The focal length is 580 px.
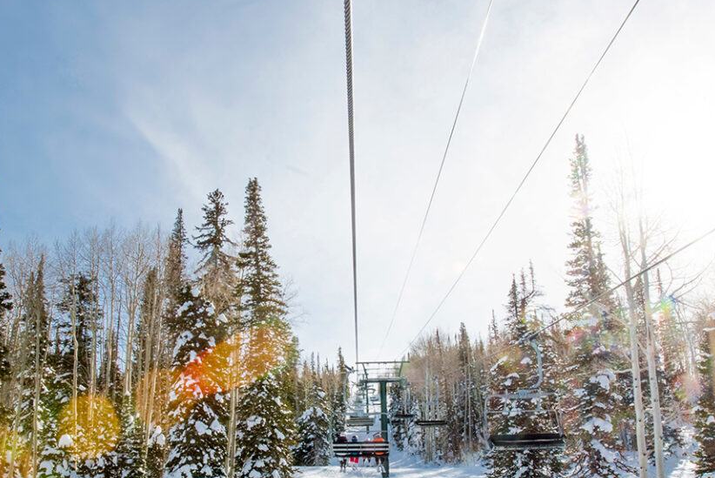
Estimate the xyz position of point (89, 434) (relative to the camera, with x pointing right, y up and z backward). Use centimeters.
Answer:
(-1199, -886, -2425)

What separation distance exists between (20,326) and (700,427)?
33.0 metres

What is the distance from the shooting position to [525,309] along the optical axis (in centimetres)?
3897

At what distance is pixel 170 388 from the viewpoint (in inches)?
909

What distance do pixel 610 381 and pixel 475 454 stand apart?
32.6 meters

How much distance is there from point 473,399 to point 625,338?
3796 centimetres

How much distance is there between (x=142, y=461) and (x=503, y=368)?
2001 centimetres

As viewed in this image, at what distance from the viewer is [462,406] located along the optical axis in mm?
67166

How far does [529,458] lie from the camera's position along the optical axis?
28.1 m

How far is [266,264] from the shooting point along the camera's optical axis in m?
31.0

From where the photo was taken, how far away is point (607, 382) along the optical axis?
26861 mm

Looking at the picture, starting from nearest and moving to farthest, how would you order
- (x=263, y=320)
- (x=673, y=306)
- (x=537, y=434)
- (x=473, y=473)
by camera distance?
(x=673, y=306) < (x=537, y=434) < (x=263, y=320) < (x=473, y=473)

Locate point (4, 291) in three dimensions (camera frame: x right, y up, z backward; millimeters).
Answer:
(-14165, -2322, -22405)

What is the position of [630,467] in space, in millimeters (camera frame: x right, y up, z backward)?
(11395, -9908, -24185)

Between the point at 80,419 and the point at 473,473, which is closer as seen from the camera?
the point at 80,419

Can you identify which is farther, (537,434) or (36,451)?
(36,451)

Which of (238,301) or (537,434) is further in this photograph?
(238,301)

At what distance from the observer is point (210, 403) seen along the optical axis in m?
22.4

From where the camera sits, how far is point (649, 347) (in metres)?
16.8

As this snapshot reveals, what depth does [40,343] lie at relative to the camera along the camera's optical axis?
30090mm

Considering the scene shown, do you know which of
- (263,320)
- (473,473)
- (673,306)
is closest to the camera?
(673,306)

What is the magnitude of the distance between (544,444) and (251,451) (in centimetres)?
1239

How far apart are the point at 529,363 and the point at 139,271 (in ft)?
68.4
